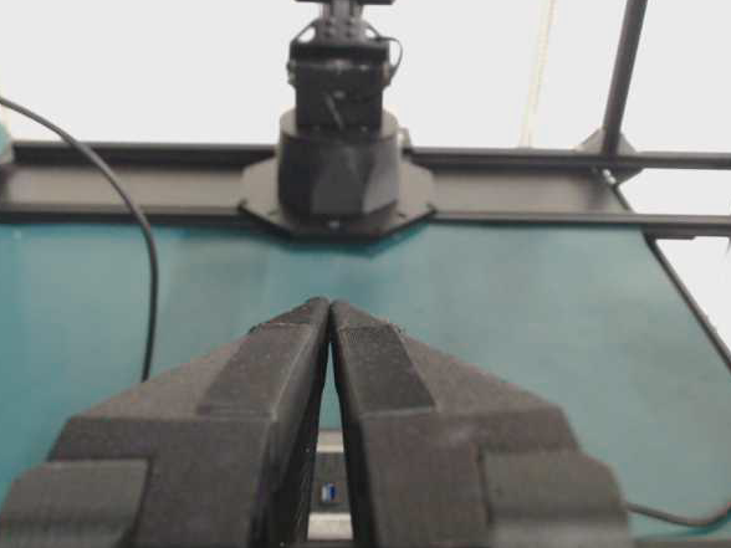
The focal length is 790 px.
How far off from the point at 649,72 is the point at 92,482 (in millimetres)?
1127

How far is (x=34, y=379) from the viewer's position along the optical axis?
0.585 m

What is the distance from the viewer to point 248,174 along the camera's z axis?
2.859 feet

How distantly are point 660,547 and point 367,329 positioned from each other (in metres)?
0.399

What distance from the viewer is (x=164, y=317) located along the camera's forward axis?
0.658 m

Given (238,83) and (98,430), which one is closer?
(98,430)

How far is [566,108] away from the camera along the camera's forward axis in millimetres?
1115

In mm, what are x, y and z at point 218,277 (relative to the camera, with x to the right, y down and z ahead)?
(-134, 3, 718)

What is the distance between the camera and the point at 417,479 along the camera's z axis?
0.061 meters

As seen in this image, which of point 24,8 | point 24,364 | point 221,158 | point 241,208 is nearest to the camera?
point 24,364

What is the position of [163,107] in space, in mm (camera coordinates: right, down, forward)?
(-291, -240, 1138)

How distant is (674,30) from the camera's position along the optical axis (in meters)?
1.075

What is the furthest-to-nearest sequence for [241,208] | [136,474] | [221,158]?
1. [221,158]
2. [241,208]
3. [136,474]

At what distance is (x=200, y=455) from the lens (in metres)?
0.064

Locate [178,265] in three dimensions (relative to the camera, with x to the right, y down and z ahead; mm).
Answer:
(-174, -8, 735)

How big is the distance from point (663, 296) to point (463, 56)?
1.711 ft

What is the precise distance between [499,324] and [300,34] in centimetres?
31.7

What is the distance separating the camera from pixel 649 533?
0.466 metres

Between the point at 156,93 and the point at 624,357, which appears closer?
the point at 624,357

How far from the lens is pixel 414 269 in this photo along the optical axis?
29.06 inches

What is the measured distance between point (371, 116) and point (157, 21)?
0.481 metres

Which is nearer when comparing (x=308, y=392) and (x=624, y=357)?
(x=308, y=392)

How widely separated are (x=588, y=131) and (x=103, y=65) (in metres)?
0.676
